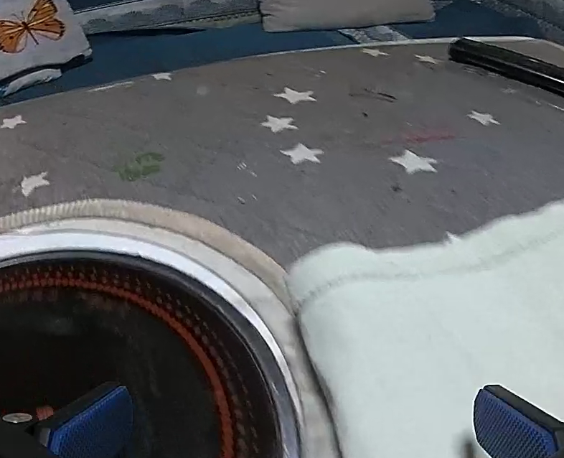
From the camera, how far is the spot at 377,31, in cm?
It's 159.1 centimeters away.

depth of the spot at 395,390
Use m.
Roughly 0.185 meters from the viewpoint.

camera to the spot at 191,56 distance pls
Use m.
Approximately 1.434 meters.

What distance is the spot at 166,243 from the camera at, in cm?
About 27.5 centimeters from the camera.

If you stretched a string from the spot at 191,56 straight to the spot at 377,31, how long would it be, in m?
Approximately 0.596 meters.

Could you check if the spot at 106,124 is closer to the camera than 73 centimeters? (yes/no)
yes

